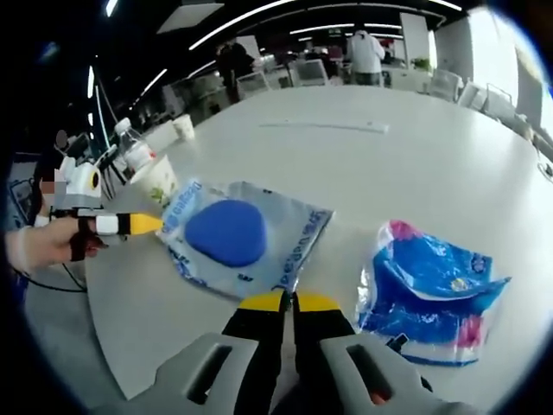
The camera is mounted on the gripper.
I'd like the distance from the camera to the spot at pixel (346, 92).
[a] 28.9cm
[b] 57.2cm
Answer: b
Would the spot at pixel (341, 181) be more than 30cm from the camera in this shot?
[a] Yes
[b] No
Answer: b
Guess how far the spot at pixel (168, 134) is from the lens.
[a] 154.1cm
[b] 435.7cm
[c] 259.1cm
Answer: a
